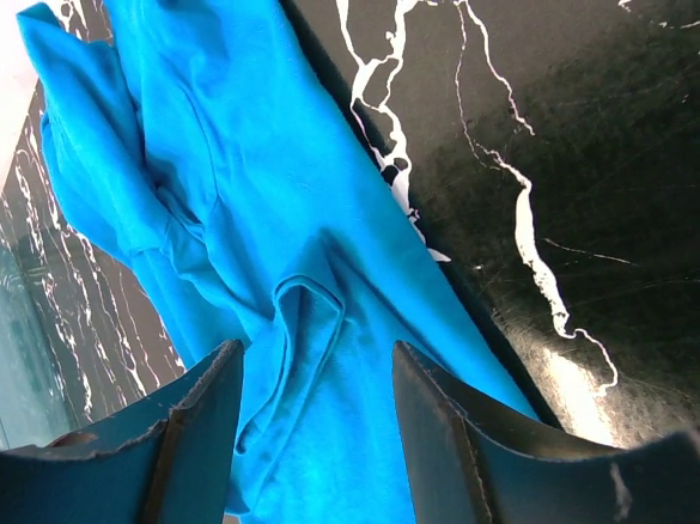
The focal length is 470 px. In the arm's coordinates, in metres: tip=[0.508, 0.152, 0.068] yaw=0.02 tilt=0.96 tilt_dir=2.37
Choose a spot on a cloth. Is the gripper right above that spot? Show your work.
Cloth: at (204, 158)
Where the gripper would land: (389, 325)
Gap right in the picture ≈ -0.119 m
Gap up in the picture ≈ 0.063 m
Picture right, in the arm's axes = (cos(yaw), sin(yaw)) = (cos(0.02), sin(0.02)) = (1.000, 0.020)
Picture up, in the arm's axes = (-sin(yaw), cos(yaw)) = (-0.020, 1.000)
Move = gap right · picture right + gap up · picture up = -0.119 · (1.000, 0.020) + 0.063 · (-0.020, 1.000) = (-0.120, 0.061) m
Target = tip + move = (0.508, 0.152) + (-0.120, 0.061) = (0.388, 0.213) m
Length of the move = √((-0.120)² + 0.061²) = 0.135 m
Lined up (within 0.02 m)? 0.135 ≥ 0.02, so no
